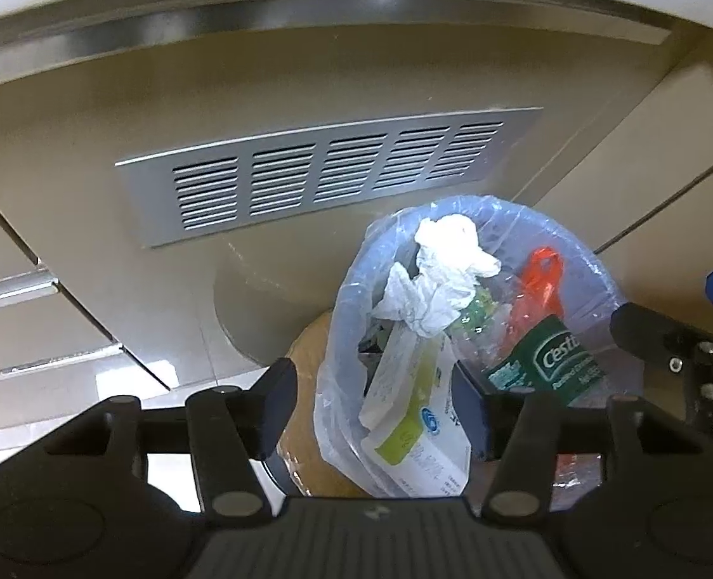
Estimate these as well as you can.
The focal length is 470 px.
**Question:** how far is it pixel column 61, row 373 to pixel column 533, row 425
Use inches.
**Answer:** roughly 19.2 in

**Question:** In this photo, does pixel column 533, row 425 lie less than 7 in from the point the shot was taken from?
**Answer:** yes

**Question:** what's the real distance pixel column 283, row 266 to pixel column 20, row 70
Use inches.
**Answer:** roughly 9.6 in

**Question:** Give an estimate of the distance between pixel column 400, row 97 and pixel column 362, row 359. Use inches.
**Answer:** roughly 6.5 in

**Question:** Pixel column 283, row 266 is how far from the camera in inches?
**Answer:** roughly 13.4 in

**Question:** Which is closer: pixel column 362, row 359, pixel column 400, row 97?
**Answer:** pixel column 400, row 97

**Question:** How far does the camera sit from pixel column 61, row 373 in inches?
**Answer:** roughly 16.7 in

**Question:** Compare the depth of pixel column 507, row 224 and pixel column 20, row 70; which is closer to the camera?
**Answer:** pixel column 20, row 70

